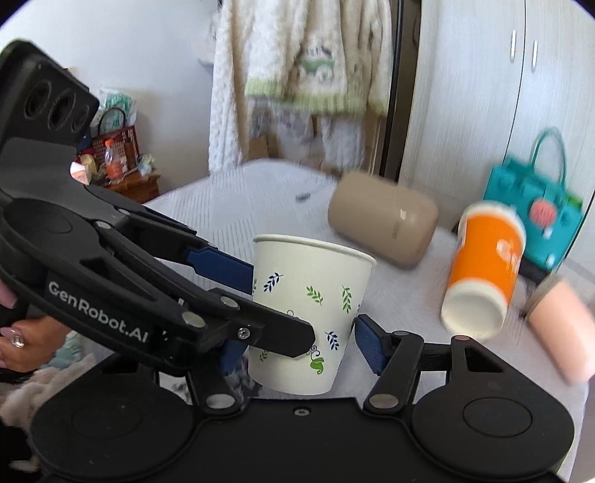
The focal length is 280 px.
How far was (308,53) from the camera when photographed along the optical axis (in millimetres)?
574

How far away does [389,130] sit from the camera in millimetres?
675

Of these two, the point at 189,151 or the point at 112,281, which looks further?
the point at 189,151

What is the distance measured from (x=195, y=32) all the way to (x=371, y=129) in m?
0.990

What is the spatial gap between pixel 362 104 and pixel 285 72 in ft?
0.878

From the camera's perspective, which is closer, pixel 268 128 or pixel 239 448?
pixel 239 448

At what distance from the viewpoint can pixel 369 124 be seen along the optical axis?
973 millimetres

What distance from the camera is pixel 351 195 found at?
0.267 meters

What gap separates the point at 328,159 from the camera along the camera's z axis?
1.049 metres

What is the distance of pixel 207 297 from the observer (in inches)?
3.51

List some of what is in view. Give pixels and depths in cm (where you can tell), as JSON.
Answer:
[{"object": "beige tumbler", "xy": [387, 219], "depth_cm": 24.8}, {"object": "orange cup", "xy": [483, 267], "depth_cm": 19.5}, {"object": "pink bottle", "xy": [562, 331]}, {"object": "teal handbag", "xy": [536, 204], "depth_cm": 48.5}]

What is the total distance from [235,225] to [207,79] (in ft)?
4.146

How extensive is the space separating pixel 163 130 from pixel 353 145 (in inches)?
36.07

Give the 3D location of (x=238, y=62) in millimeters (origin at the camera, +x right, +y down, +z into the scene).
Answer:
(-210, -663, 741)

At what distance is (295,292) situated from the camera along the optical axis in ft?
0.409

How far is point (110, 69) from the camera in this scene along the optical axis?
0.779 meters

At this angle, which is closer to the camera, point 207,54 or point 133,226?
point 133,226

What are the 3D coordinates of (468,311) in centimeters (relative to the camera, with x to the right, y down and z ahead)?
(13.8, 4.3, 19.5)
